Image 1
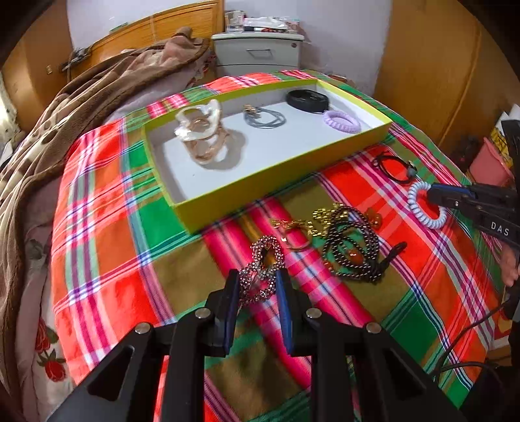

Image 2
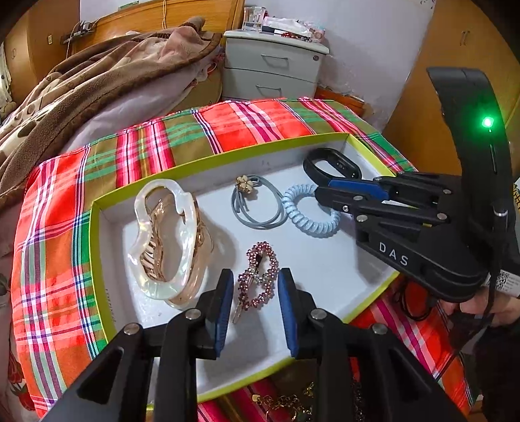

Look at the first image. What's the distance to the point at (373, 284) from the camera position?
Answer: 12.3 cm
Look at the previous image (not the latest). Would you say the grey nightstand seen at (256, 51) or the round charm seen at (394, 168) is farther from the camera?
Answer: The grey nightstand
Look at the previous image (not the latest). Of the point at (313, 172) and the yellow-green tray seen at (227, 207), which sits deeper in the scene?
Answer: The point at (313, 172)
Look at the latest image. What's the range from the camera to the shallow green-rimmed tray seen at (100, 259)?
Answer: 10.9 cm
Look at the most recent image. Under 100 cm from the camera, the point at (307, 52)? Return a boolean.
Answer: True
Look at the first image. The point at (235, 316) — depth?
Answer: 8.3 cm
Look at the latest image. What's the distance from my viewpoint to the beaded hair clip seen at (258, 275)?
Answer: 13.7 cm
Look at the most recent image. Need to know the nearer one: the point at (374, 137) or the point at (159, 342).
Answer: The point at (159, 342)
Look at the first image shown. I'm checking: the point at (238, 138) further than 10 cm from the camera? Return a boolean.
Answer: True
